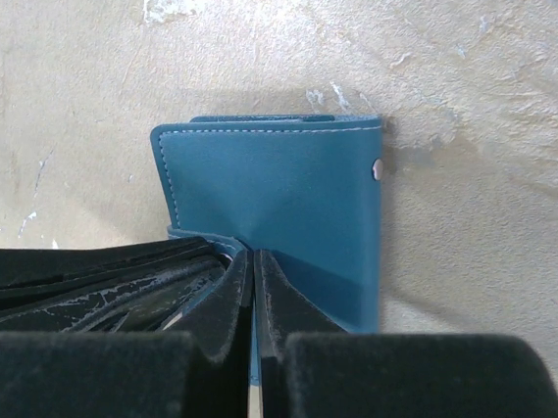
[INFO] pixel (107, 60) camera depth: 6.9 in
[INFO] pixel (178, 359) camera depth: 1.3 in
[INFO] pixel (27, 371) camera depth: 1.2 in
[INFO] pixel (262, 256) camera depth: 5.3 in
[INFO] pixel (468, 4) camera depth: 4.5 in
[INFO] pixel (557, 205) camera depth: 4.7 in
